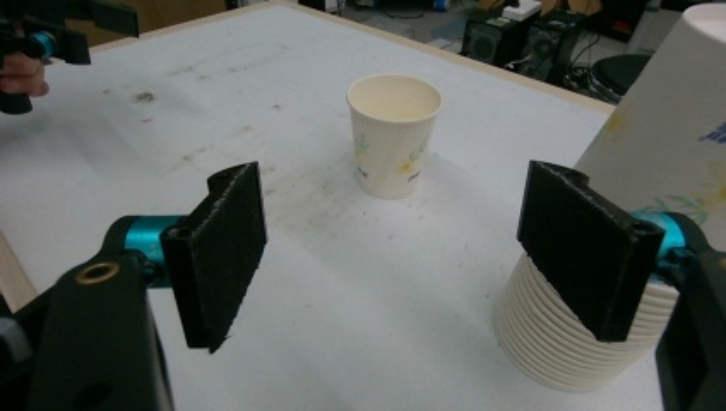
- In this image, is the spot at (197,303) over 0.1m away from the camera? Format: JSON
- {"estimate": false}
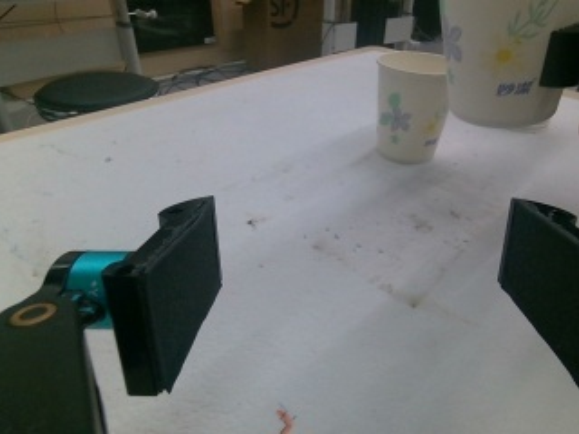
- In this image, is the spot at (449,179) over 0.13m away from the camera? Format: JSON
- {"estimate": true}
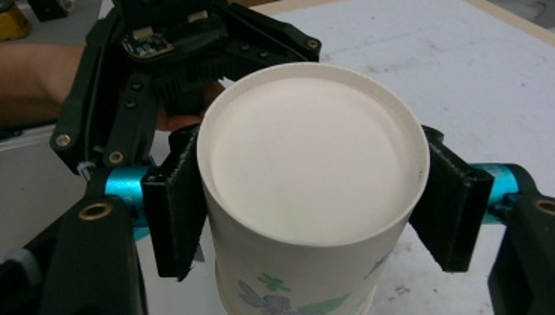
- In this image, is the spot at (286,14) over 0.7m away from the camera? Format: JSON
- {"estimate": false}
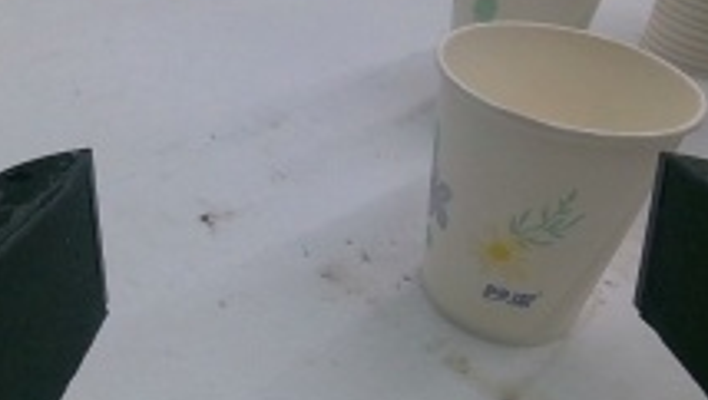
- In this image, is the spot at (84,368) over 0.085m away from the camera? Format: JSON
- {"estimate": true}
